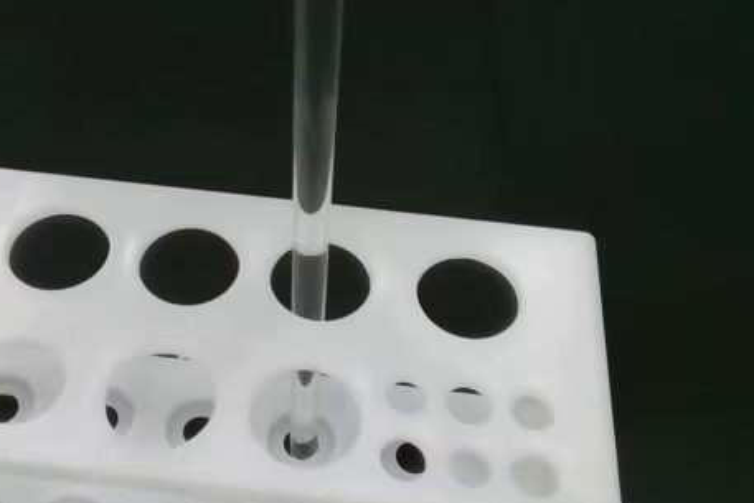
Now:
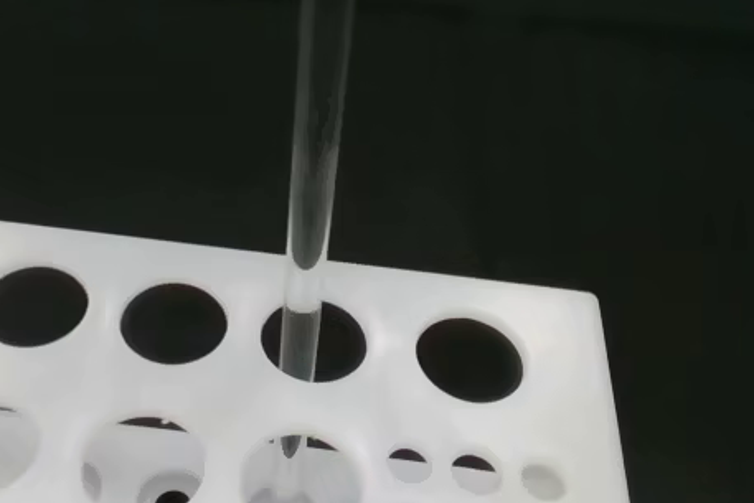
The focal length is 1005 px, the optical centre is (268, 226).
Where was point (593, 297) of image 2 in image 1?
[590, 237]
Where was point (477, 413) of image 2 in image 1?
[472, 348]
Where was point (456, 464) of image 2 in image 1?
[450, 395]
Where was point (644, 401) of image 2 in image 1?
[653, 330]
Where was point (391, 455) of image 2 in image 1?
[391, 388]
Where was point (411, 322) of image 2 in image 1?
[413, 263]
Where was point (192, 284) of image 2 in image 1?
[206, 229]
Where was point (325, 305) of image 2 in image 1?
[332, 248]
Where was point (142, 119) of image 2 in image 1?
[169, 61]
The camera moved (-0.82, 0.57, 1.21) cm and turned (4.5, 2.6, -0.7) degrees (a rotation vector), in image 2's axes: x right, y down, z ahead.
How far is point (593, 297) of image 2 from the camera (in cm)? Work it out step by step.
Same point in image 1: (590, 237)
Lens distortion: small
Corrected for the turn = (590, 237) rotated by (-4.5, -2.6, 0.7) degrees = (541, 319)
Disparity in x = 541 - 593 = -52 px
Pixels from centre = 541 - 268 = 273 px
Depth = (focal length × move right - pixels from centre × move ahead) / disparity = (1005 × (-0.82) - 273 × 1.21) / (-52) = (-824.1 - 330.33) / (-52) = -1154.43 / (-52) = 22.2 cm
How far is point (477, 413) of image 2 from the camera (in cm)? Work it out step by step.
Same point in image 1: (472, 348)
Lens distortion: small
Corrected for the turn = (472, 348) rotated by (-4.5, -2.6, 0.7) degrees = (425, 430)
Disparity in x = 425 - 477 = -52 px
Pixels from centre = 425 - 268 = 157 px
Depth = (focal length × move right - pixels from centre × move ahead) / disparity = (1005 × (-0.82) - 157 × 1.21) / (-52) = (-824.1 - 189.97) / (-52) = -1014.07 / (-52) = 19.5 cm
